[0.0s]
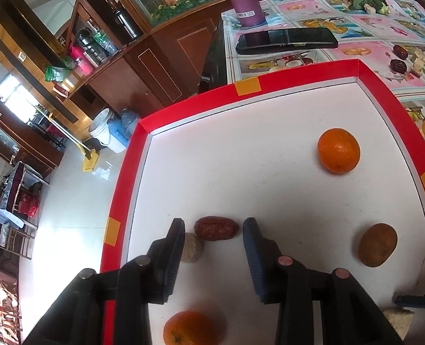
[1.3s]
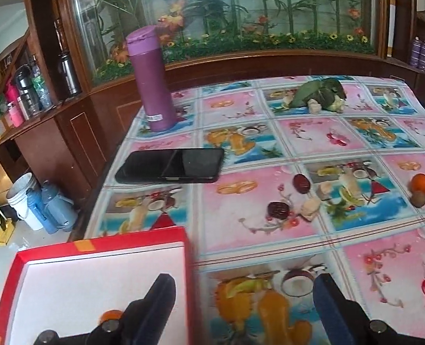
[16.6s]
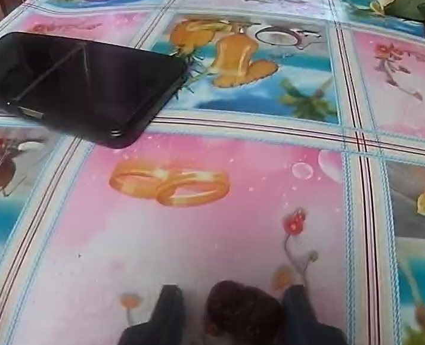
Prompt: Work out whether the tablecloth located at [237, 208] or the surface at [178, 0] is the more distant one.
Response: the surface at [178, 0]

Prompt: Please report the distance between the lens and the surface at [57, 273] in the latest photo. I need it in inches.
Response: ~5.3 inches

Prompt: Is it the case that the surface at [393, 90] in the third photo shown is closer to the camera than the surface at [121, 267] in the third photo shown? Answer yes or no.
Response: no

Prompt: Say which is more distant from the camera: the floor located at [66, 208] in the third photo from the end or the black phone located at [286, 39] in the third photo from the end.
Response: the floor

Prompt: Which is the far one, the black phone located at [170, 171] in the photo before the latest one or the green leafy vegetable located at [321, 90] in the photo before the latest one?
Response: the green leafy vegetable

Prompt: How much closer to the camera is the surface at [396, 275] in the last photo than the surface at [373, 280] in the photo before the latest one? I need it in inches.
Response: 1.9 inches

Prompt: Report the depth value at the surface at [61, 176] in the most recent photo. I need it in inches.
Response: ~6.6 inches

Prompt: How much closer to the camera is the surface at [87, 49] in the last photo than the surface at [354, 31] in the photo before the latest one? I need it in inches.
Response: 34.6 inches

